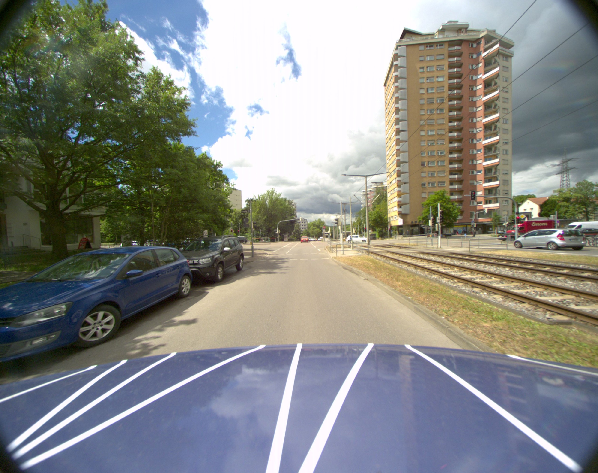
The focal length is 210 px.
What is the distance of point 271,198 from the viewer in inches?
2402

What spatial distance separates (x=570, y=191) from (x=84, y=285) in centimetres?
12852

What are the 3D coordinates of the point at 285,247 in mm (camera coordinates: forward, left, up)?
(30440, 2161, -1200)

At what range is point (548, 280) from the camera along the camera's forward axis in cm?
722

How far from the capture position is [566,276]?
309 inches

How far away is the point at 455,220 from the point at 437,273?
49643 millimetres

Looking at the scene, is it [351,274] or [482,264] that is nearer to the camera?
[351,274]

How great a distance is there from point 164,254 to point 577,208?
126 m

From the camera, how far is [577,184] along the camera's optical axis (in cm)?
7695

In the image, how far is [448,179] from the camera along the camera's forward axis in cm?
5599

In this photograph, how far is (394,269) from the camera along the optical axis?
9.38 m

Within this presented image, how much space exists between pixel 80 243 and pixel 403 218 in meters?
60.9

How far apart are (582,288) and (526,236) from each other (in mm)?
15224

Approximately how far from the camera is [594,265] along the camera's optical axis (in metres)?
8.49

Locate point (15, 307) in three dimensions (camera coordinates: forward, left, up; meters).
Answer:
(2.81, 3.81, -0.92)

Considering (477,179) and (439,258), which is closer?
(439,258)

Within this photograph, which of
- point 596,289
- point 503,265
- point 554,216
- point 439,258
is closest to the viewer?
point 596,289

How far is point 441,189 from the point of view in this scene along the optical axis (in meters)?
56.2

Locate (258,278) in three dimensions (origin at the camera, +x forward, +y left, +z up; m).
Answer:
(8.66, 1.70, -1.62)

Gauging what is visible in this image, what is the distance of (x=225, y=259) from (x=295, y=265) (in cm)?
473

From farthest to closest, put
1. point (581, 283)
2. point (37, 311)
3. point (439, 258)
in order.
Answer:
point (439, 258) → point (581, 283) → point (37, 311)

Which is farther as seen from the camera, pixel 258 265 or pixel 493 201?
pixel 493 201

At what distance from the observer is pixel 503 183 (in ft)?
188
